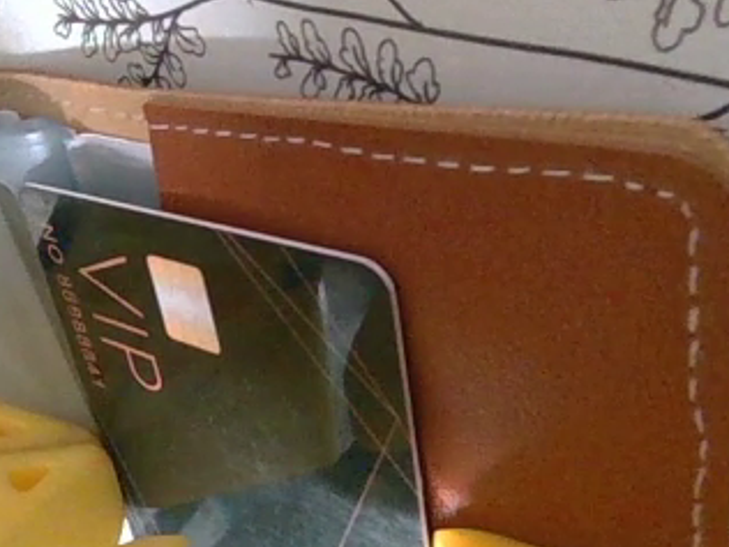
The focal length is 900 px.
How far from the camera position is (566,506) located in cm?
8.2

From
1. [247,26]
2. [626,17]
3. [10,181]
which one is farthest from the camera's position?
[10,181]

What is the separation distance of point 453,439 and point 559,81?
0.035 m

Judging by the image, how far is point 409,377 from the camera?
85 mm

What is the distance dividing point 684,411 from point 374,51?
0.039 m

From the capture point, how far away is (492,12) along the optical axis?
0.229ft

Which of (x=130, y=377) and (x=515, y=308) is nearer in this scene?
(x=515, y=308)

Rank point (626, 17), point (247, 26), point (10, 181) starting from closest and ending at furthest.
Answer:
point (626, 17) < point (247, 26) < point (10, 181)

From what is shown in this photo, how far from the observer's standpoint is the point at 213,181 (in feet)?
0.289

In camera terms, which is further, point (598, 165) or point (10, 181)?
point (10, 181)

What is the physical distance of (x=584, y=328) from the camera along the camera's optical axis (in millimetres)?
72

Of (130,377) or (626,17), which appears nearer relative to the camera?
(626,17)

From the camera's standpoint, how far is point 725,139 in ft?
0.207

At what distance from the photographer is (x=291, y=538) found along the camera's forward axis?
0.351ft

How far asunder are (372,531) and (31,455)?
49 millimetres

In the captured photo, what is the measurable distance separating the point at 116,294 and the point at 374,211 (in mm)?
41

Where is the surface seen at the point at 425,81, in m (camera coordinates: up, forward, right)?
(0.016, 0.077, 0.005)

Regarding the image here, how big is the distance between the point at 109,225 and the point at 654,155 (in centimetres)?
6.1

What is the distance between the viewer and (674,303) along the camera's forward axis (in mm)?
67

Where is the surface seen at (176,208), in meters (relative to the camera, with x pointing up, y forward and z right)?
(0.007, 0.093, -0.020)

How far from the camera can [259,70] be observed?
0.087m

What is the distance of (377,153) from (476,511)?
37 mm

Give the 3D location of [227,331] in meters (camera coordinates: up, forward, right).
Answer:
(-0.006, 0.096, -0.015)
